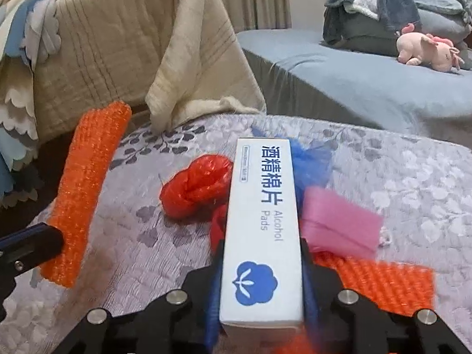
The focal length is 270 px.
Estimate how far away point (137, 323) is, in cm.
6.7
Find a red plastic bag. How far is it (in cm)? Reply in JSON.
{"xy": [203, 183], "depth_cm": 22.9}
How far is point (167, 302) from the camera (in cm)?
7.4
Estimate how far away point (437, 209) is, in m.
0.235
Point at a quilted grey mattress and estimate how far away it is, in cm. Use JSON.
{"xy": [437, 198], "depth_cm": 24.6}
